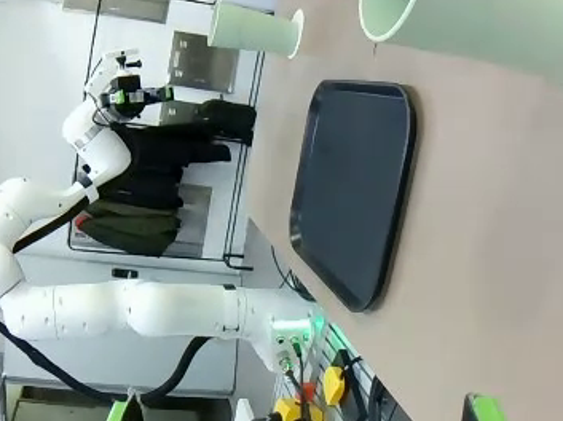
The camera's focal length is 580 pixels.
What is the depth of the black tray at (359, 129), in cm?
73.3
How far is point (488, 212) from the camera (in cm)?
46.0
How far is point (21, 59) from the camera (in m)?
3.890
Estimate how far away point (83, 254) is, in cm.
449.8
